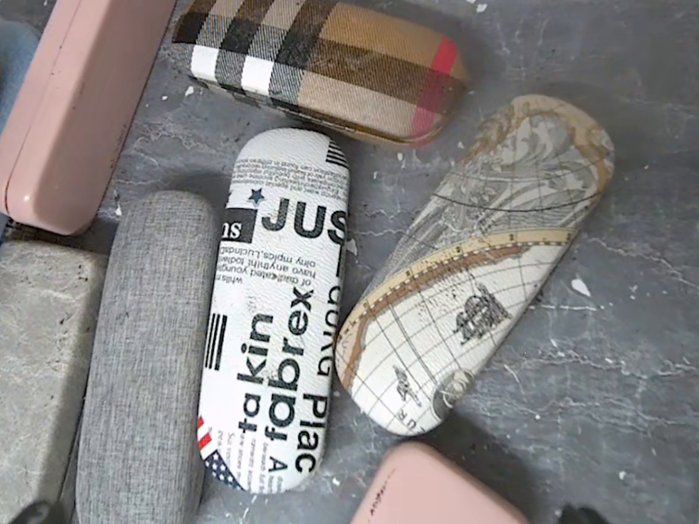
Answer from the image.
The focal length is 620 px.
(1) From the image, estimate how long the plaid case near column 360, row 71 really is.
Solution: Roughly 15.5 cm.
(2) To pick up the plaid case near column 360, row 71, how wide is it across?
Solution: Roughly 5.8 cm.
